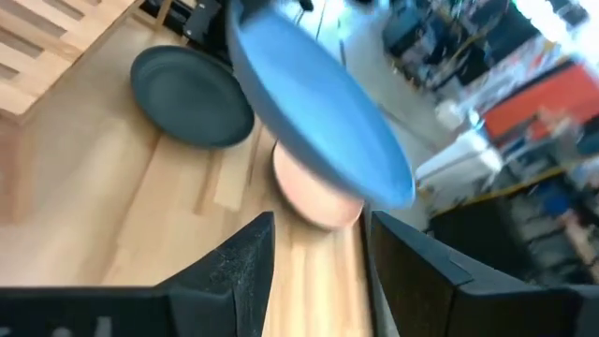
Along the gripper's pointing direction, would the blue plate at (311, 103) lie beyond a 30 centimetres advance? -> No.
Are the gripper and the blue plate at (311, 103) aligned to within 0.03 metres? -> Yes.
